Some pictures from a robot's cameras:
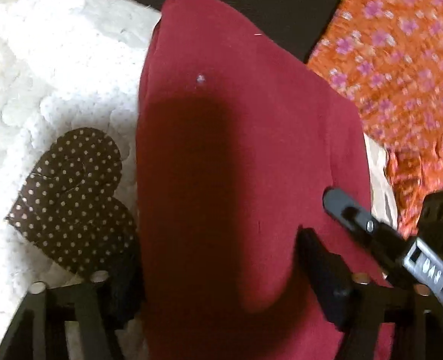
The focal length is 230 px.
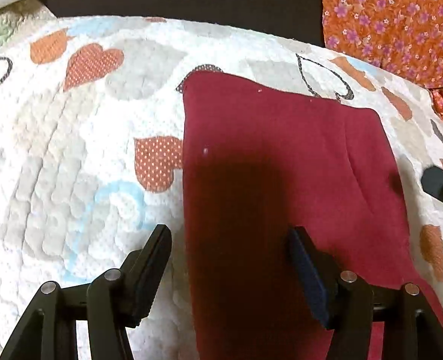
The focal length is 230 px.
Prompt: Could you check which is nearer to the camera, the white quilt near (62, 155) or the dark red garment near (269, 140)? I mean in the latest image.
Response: dark red garment

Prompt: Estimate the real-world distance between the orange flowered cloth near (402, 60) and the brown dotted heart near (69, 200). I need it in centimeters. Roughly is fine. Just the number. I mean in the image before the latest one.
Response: 45

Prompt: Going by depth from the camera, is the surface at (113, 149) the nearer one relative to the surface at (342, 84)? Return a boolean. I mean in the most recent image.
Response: true

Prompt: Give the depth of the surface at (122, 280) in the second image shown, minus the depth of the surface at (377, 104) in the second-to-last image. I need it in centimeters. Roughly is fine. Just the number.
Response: -30

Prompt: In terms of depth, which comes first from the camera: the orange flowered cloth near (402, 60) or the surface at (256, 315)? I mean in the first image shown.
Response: surface at (256, 315)

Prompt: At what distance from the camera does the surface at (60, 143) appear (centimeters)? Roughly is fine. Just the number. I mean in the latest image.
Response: 19

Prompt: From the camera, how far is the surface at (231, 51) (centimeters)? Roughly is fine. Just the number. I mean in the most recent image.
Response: 31

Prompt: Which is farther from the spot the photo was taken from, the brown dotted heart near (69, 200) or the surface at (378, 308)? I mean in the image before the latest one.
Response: brown dotted heart near (69, 200)

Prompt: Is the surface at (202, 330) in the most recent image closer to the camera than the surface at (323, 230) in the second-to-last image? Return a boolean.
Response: true

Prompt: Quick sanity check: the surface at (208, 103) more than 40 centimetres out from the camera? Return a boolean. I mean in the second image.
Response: false

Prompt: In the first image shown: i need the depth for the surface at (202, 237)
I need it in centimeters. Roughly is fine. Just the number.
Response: 9

